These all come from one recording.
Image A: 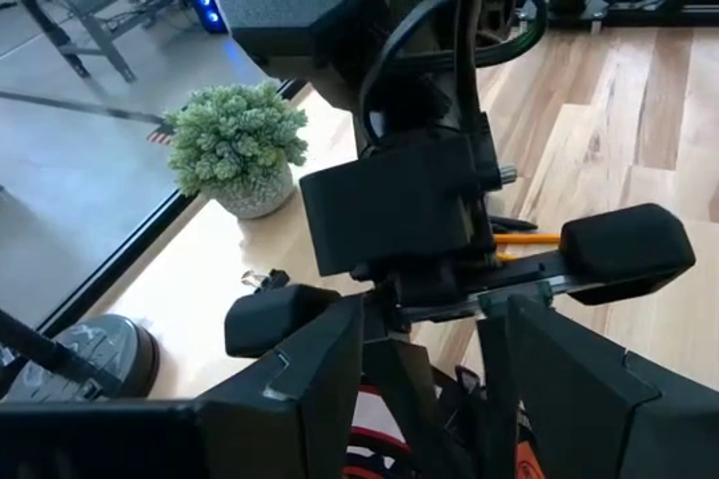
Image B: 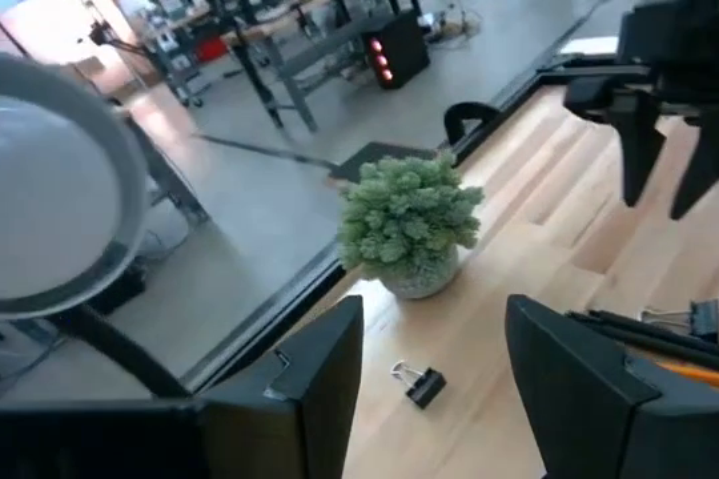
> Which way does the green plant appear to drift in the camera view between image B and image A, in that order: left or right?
Left.
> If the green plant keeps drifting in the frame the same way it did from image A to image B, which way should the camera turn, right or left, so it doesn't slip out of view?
Right.
